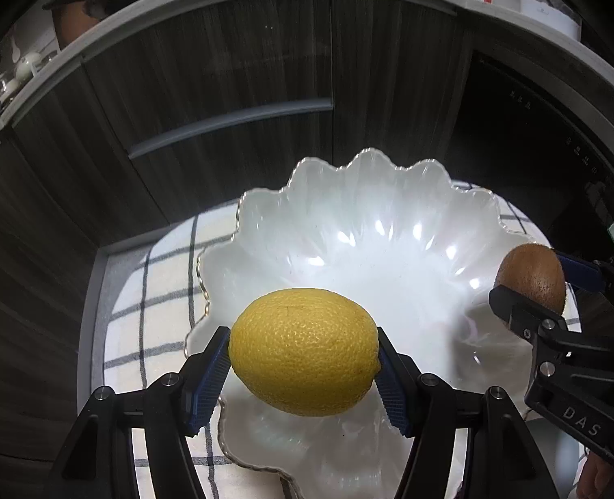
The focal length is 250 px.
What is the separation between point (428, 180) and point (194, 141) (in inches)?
24.18

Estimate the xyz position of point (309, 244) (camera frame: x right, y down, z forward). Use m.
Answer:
(0.002, -0.005, 0.231)

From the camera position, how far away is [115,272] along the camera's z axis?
827mm

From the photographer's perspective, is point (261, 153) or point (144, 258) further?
point (261, 153)

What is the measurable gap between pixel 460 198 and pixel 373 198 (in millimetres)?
90

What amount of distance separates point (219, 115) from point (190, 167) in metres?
0.189

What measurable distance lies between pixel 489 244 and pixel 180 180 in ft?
2.554

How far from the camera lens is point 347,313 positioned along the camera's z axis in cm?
8.4

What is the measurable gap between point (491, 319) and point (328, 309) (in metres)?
0.195

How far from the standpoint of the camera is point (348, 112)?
62.4 cm

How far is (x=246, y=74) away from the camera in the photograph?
1.588 ft

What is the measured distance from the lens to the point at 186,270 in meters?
0.244

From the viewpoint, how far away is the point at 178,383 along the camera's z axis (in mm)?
62

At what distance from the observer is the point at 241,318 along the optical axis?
0.090m

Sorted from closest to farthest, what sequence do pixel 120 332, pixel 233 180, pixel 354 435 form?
1. pixel 354 435
2. pixel 120 332
3. pixel 233 180

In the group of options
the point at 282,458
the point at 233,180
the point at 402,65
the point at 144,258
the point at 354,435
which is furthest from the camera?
the point at 233,180

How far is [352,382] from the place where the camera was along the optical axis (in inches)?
2.89

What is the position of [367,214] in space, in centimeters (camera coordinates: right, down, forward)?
(6.0, -3.5, 24.0)

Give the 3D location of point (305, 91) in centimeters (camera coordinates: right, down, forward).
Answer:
(0.0, -41.1, 55.6)

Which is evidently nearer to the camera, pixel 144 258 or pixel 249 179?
pixel 144 258

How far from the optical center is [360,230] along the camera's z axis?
9.52 inches

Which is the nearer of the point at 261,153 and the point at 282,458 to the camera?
the point at 282,458
